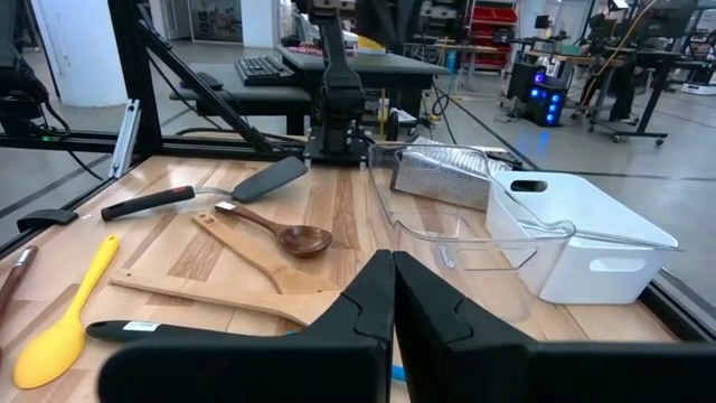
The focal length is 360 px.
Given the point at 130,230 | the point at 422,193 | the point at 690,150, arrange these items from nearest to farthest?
1. the point at 130,230
2. the point at 422,193
3. the point at 690,150

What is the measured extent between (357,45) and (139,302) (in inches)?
48.65

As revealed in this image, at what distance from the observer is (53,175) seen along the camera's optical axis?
2625 millimetres

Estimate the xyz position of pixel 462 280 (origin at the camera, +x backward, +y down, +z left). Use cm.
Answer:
(-34.0, 7.2, -9.7)

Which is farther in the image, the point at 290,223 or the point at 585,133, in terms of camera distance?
the point at 585,133

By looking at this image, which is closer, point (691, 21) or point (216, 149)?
point (216, 149)

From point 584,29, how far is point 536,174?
4.698 m

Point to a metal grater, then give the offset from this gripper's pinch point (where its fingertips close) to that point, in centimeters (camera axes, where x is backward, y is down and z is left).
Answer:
[441, 174], offset (-47.8, -6.6, -12.2)

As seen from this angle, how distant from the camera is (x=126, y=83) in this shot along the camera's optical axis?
639mm

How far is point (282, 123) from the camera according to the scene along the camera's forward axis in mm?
1041

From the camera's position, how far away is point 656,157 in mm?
3741

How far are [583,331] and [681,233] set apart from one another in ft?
9.135

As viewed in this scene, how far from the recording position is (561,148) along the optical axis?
12.385ft

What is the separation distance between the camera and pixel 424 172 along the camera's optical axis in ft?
1.955

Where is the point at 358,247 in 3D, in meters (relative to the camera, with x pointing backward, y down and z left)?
(-0.474, 0.058, 0.001)

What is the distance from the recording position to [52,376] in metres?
0.282

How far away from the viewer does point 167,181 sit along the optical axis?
2.002ft

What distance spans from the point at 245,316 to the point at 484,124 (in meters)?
4.478
